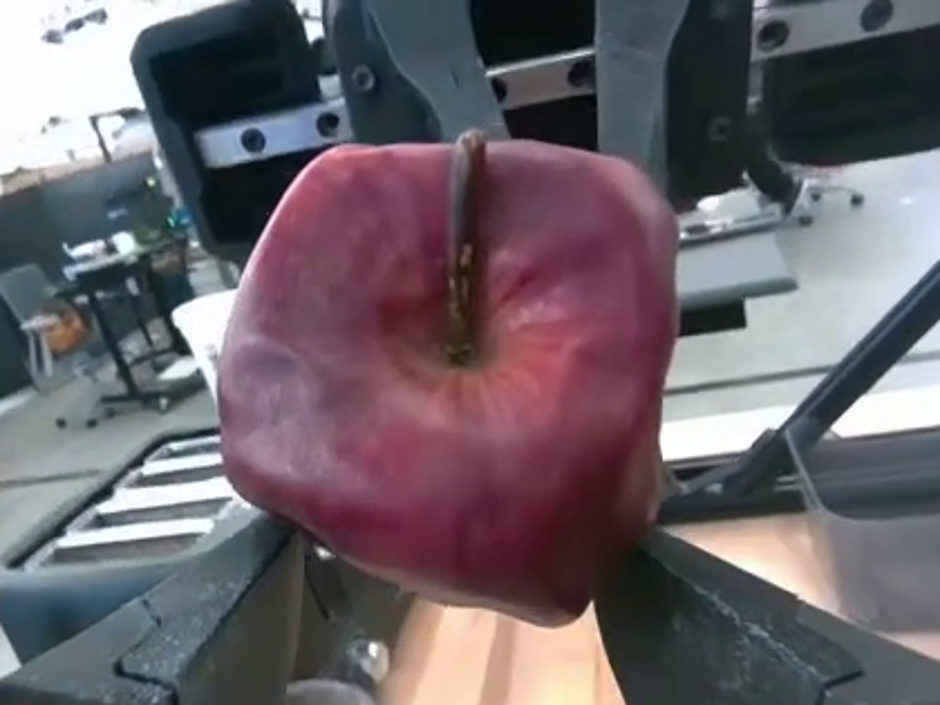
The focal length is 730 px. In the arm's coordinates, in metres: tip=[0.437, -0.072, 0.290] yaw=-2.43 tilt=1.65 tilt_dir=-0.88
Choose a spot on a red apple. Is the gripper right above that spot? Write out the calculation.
Red apple: at (442, 368)
Spot straight below the gripper: (449, 536)
Gap right in the picture ≈ 0.004 m
Gap up in the picture ≈ -0.014 m, ignoring height (the point only appears above the landing spot because of the viewpoint)
Picture right, in the arm's axes = (cos(yaw), sin(yaw)) = (cos(-2.43), sin(-2.43)) = (-0.757, -0.653)
Picture up, in the arm's axes = (-sin(yaw), cos(yaw)) = (0.653, -0.757)
Move = gap right × picture right + gap up × picture up = 0.004 × (-0.757, -0.653) + (-0.014) × (0.653, -0.757) = (-0.012, 0.008) m
Goal = tip + move = (0.437, -0.072) + (-0.012, 0.008) = (0.425, -0.064) m
Length of the move = √((-0.012)² + 0.008²) = 0.014 m
Lined up (within 0.02 m)? 0.014 < 0.02, so yes
